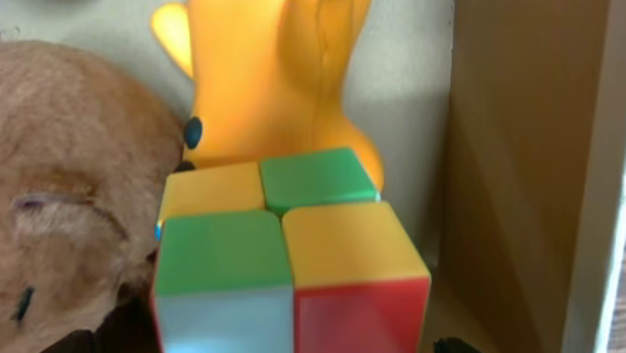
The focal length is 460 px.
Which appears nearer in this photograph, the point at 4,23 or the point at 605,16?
the point at 605,16

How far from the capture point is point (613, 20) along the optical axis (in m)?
0.095

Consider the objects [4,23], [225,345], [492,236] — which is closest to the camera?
[225,345]

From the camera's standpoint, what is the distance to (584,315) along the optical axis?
0.342 feet

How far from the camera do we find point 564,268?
111 mm

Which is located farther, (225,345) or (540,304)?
(540,304)

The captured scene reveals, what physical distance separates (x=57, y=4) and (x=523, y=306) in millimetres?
195

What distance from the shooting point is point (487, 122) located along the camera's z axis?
0.154 meters

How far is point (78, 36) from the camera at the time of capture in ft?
0.584

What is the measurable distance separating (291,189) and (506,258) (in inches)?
2.99

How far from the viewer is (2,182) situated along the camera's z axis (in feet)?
0.312

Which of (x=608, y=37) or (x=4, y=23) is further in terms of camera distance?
(x=4, y=23)

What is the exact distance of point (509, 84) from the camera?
5.50 inches

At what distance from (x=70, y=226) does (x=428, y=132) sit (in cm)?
14.1

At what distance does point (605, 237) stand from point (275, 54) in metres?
0.084

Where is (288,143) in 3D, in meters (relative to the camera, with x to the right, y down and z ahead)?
(-0.007, -0.009, 0.126)

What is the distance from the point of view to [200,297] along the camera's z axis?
0.251ft

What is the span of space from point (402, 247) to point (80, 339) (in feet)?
0.209

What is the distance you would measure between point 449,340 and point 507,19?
9.6 centimetres

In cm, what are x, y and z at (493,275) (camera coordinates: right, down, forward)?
(5.6, 3.1, 14.9)

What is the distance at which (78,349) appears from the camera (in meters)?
0.082

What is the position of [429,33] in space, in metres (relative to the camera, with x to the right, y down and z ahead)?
(0.045, -0.055, 0.185)

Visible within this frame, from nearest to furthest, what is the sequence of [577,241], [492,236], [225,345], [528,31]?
[225,345] < [577,241] < [528,31] < [492,236]
